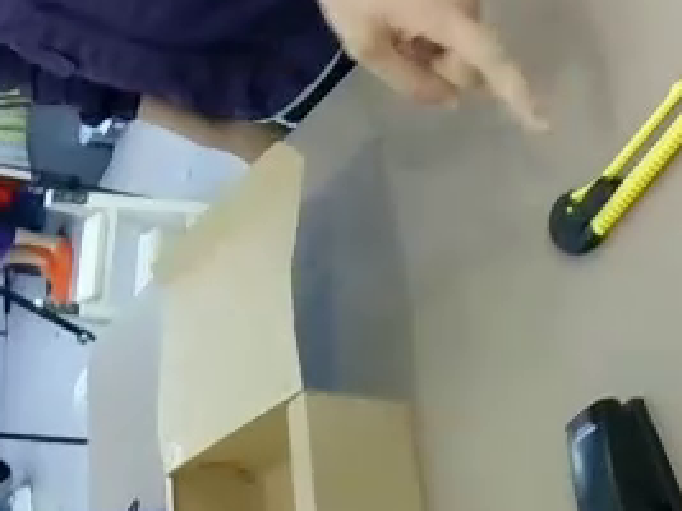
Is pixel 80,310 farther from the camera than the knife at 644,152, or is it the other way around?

Pixel 80,310 is the farther one.

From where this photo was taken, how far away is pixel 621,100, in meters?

Close to 0.498 m.

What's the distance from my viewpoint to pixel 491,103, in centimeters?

Approximately 59.6 cm.

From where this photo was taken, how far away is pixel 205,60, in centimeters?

Roughly 82.3 cm from the viewpoint.

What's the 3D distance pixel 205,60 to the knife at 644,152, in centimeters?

About 46.2 cm, straight-line.

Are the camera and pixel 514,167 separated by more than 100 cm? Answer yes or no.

No.

